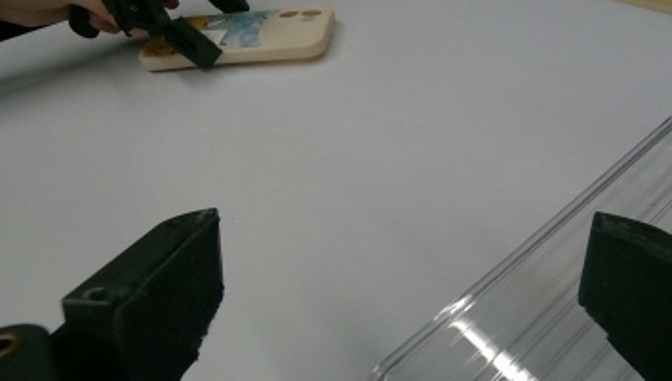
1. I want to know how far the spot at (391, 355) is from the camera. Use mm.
Relative to the camera, the spot at (391, 355) sits at a depth of 170 millimetres.
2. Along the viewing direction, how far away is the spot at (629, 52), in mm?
In this image, the depth of the spot at (629, 52) is roughly 276 millimetres.
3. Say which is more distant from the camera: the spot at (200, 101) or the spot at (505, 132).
Between the spot at (200, 101) and the spot at (505, 132), the one lying at greater depth is the spot at (200, 101).
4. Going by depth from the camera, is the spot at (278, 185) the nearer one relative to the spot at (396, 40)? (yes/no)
yes
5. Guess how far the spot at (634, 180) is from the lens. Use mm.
Relative to the camera, the spot at (634, 180) sits at a depth of 206 millimetres.
